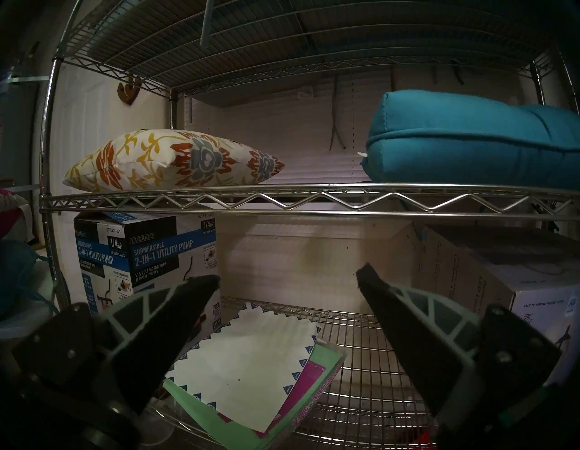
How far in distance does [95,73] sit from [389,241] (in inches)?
68.71

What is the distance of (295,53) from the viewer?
1.752 ft

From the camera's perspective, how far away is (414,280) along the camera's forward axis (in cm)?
62.0

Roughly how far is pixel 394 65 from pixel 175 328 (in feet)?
2.676

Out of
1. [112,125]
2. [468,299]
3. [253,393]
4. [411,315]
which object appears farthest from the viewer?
[112,125]

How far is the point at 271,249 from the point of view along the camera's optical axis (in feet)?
2.606

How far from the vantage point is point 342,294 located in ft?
2.397

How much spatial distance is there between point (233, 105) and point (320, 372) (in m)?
0.909

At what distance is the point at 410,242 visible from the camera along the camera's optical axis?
25.57 inches

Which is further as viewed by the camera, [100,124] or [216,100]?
[100,124]

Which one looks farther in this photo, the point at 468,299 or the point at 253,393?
the point at 253,393

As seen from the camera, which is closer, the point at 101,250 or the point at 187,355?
the point at 101,250

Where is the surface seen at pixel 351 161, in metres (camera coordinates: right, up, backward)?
(0.214, 0.195, -0.728)

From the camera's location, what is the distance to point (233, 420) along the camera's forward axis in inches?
11.45

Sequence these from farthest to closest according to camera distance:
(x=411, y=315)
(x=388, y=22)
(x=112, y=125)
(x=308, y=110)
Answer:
(x=112, y=125) → (x=308, y=110) → (x=388, y=22) → (x=411, y=315)

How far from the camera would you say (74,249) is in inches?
49.85

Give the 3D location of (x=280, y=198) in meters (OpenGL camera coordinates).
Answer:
(-0.006, 0.020, -0.204)

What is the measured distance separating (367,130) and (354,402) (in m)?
0.777

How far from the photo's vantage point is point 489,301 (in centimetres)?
22.6

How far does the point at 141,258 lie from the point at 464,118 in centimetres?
47.3

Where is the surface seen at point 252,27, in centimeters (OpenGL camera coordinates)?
(-7.5, 42.0, -42.6)

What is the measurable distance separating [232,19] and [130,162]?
363mm

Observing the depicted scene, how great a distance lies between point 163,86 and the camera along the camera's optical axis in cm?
67.4
